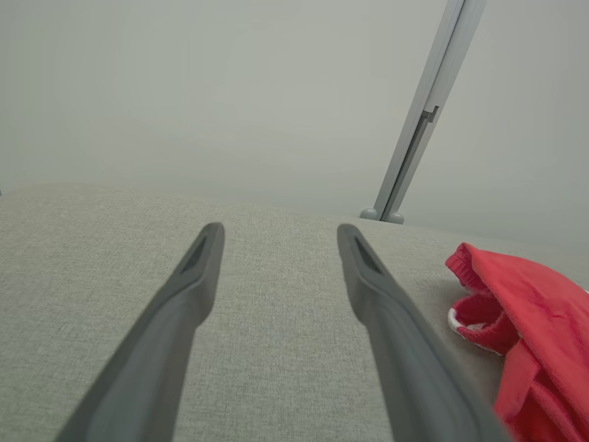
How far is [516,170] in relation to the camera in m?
0.689

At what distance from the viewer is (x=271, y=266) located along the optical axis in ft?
1.007

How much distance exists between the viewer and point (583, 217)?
75.2 cm

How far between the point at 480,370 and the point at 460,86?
563 millimetres

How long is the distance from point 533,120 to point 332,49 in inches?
18.10

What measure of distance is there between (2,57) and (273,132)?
572mm

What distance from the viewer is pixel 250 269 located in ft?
0.979

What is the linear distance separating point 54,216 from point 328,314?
1.053 ft

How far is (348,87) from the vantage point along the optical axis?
598 millimetres

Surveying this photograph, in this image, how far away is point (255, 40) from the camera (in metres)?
0.554

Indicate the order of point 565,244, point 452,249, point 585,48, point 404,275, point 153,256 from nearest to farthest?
point 153,256 → point 404,275 → point 452,249 → point 585,48 → point 565,244

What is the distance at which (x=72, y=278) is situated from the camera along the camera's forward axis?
25.3 cm

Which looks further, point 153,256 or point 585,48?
point 585,48

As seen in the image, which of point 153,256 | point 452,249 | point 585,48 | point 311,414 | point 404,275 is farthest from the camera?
point 585,48

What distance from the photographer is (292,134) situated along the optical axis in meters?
0.649

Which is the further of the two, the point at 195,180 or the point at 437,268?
the point at 195,180

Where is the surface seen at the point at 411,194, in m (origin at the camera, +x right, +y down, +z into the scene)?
(0.284, -0.064, 0.727)

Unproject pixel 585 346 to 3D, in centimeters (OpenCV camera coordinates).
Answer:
(18.5, 8.0, 18.6)

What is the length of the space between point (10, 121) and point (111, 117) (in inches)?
9.48

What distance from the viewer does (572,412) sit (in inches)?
6.53

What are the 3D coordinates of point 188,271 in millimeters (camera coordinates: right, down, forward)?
(-29, 14, 83)

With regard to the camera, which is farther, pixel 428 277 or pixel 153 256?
pixel 428 277

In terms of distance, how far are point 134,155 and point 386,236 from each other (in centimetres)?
58.3
